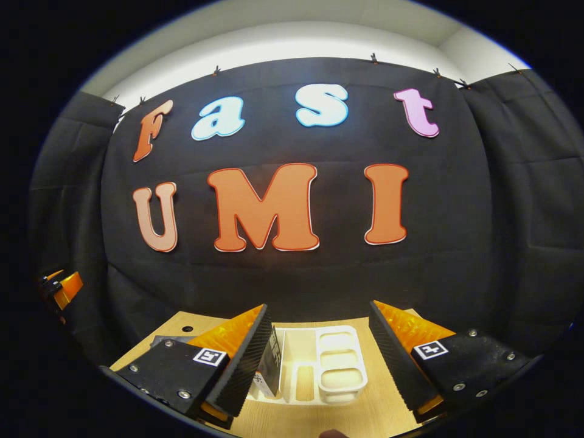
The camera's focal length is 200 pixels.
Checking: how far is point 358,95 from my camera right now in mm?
601 mm

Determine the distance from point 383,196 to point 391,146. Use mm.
223 mm

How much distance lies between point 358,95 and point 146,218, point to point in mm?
1014 mm

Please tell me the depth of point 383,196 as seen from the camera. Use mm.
599 mm

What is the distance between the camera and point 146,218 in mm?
631 mm

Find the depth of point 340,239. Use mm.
633 mm

